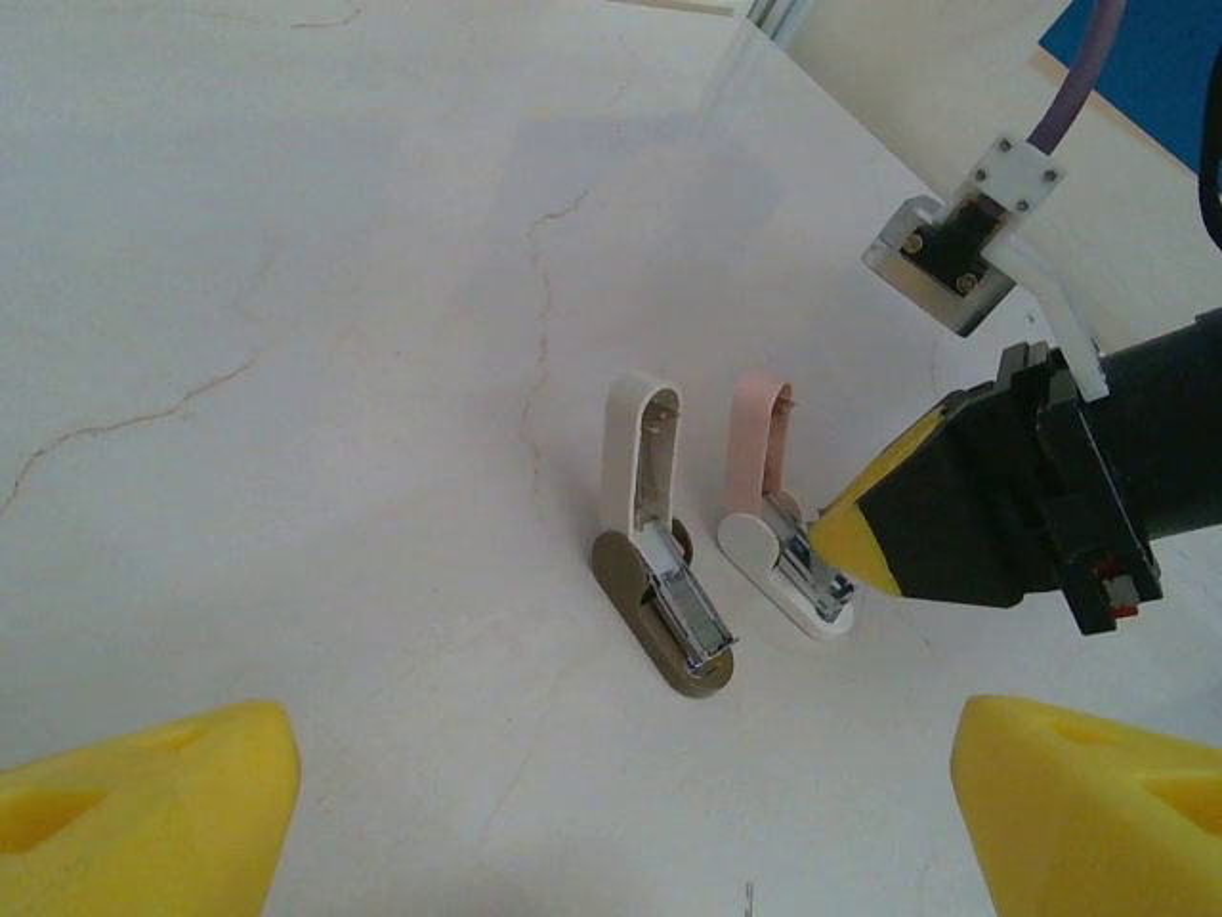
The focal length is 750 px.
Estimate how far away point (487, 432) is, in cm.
29.2
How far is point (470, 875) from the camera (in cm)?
19.9
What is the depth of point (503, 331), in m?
0.330
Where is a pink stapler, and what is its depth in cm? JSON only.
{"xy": [760, 535], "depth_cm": 29.4}
